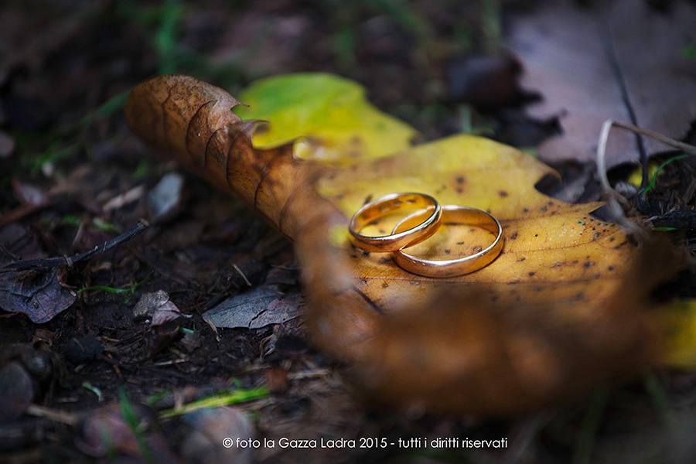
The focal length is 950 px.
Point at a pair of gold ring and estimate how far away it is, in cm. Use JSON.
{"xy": [424, 231], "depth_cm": 20.0}
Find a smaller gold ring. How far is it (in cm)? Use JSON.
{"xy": [458, 262], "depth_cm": 18.7}
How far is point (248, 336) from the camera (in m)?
0.192
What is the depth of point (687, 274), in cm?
17.7
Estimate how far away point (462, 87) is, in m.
0.264
